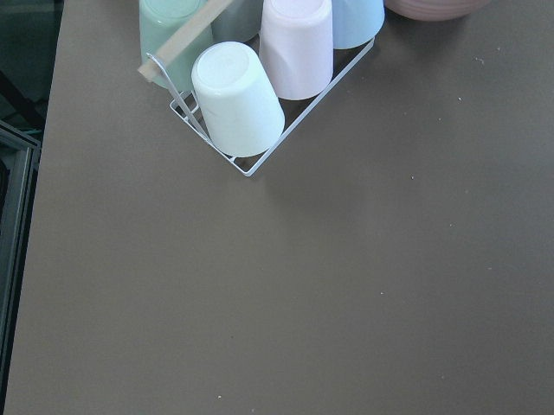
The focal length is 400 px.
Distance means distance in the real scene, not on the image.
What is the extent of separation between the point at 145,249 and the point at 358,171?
0.26m

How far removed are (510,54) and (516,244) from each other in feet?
0.73

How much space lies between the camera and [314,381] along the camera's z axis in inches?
16.51

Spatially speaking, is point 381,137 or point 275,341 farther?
point 381,137

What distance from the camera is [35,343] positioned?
45.2cm

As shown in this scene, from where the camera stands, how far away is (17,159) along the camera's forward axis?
1231 millimetres

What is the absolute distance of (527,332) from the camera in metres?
0.41

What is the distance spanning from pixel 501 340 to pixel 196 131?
0.40m

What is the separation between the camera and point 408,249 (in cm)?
43.8

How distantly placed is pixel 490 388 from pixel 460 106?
1.001 feet

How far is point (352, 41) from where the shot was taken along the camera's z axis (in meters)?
0.39

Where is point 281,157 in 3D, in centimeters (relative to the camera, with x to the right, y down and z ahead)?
(0.5, -6.1, 47.0)

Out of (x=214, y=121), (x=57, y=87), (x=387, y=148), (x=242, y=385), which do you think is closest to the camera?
(x=214, y=121)

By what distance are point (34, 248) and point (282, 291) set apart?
0.30m

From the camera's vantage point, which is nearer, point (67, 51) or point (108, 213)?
point (108, 213)

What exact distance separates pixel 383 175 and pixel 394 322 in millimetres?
162

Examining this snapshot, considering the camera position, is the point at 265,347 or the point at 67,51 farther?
the point at 67,51

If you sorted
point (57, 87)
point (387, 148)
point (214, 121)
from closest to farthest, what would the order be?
point (214, 121)
point (387, 148)
point (57, 87)

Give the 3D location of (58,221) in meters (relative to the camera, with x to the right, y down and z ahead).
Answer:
(-0.260, 0.014, 0.478)

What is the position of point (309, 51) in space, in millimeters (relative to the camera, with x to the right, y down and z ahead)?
(27, -136, 345)

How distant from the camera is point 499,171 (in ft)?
1.46

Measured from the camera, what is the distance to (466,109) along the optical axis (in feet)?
1.51

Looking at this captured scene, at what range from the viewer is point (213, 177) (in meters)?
0.47
